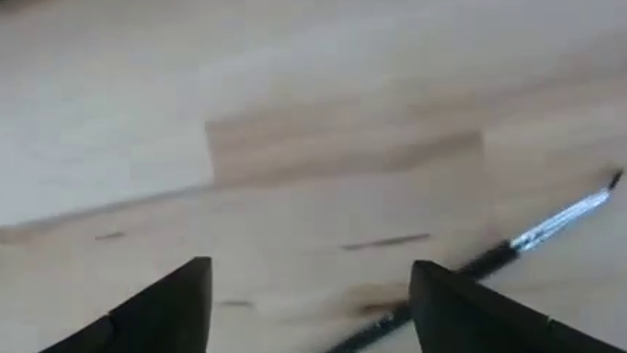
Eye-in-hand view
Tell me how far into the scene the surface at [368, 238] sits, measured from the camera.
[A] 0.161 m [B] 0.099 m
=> A
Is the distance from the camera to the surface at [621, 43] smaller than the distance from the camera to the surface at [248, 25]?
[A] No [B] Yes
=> B
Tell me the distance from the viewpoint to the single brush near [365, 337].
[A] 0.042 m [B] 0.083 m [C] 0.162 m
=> C
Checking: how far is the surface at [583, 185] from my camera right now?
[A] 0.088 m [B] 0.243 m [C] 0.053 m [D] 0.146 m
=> D
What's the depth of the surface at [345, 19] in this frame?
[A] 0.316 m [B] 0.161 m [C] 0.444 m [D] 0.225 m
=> B
